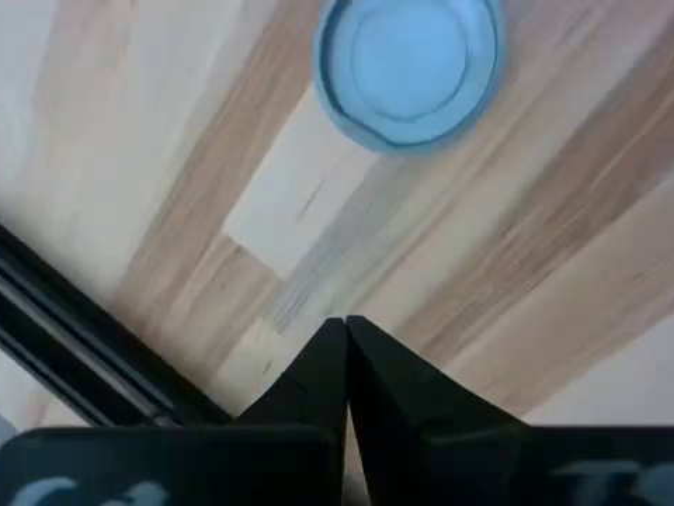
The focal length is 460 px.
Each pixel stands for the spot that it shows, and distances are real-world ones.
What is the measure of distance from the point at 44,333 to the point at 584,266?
0.315 metres

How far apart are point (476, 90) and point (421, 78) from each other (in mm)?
19

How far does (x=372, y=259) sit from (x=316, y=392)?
6.12 inches

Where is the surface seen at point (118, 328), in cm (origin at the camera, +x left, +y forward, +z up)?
(14.0, 28.0, -4.8)

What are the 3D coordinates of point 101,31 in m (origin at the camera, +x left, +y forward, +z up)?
(0.117, 0.216, 0.110)

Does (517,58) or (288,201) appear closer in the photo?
(517,58)

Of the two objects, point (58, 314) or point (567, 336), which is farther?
point (58, 314)

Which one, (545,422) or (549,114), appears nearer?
(549,114)

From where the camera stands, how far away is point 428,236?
0.209m

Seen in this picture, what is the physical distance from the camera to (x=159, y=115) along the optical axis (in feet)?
0.733

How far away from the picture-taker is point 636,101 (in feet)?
0.560

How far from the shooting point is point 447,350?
227 mm

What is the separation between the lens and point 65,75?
0.230 m

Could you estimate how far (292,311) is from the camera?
0.243 metres

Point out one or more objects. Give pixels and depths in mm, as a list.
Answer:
- can (410, 69): 165 mm

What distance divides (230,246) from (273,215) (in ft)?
0.105

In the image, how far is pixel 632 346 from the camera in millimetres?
202

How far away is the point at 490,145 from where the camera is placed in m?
0.188
